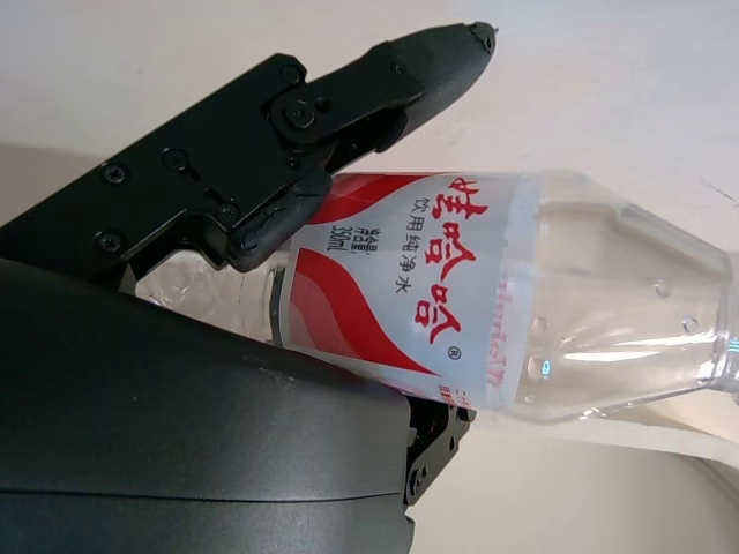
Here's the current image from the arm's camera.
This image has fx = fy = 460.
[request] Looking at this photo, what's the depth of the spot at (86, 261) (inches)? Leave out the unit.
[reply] 2.6
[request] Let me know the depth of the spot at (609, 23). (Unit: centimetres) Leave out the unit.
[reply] 22.7
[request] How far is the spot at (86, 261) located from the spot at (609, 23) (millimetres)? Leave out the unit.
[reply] 259
